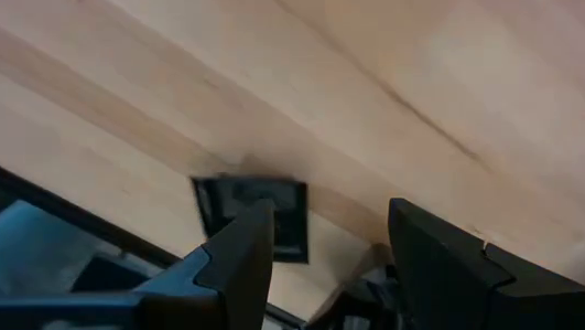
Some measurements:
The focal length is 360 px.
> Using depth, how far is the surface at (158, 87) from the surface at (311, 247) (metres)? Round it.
0.13 m
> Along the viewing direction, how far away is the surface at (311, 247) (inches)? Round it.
9 in or so.
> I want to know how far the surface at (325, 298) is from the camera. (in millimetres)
I'd estimate 255 mm.
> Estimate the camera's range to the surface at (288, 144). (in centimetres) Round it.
The camera is 19 cm from the surface at (288, 144).
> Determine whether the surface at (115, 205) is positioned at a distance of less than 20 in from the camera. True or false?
true
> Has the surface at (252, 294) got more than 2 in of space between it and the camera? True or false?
true
